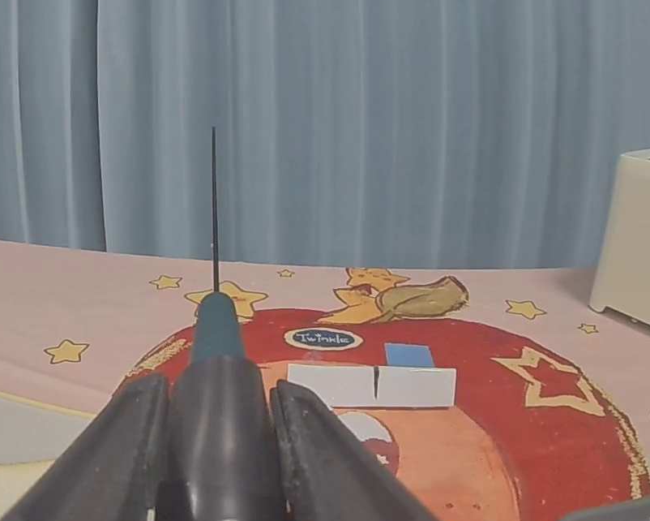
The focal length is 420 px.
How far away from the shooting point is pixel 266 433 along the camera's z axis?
3.20 inches

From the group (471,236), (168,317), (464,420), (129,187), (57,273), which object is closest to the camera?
(464,420)

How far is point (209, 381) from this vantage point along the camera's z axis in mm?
83

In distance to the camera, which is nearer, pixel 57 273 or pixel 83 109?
pixel 57 273

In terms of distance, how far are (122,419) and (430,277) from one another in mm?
475

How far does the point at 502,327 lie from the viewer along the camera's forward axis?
406mm

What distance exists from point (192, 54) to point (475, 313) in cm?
81.4

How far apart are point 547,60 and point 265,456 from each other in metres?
1.107

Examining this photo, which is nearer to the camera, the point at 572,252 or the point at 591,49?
the point at 591,49

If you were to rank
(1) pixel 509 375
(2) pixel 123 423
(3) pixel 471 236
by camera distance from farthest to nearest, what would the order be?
(3) pixel 471 236 > (1) pixel 509 375 > (2) pixel 123 423

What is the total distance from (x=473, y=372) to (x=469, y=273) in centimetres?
20.5

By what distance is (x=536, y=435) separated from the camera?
0.274m

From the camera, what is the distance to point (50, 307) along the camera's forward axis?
0.372 metres

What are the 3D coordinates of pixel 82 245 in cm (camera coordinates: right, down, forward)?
(-63.4, -2.0, 99.7)

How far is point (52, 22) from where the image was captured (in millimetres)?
792

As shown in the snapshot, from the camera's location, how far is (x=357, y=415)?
291 millimetres

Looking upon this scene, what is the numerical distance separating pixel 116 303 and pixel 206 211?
2.093 ft

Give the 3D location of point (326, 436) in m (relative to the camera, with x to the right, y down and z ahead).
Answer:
(0.001, 0.032, 0.076)

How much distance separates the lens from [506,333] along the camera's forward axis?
39.8 centimetres

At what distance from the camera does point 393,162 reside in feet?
3.207

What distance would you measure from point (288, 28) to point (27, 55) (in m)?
0.698

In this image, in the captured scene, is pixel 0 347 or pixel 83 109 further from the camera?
pixel 83 109

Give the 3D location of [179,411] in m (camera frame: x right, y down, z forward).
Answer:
(-0.027, 0.031, 0.080)
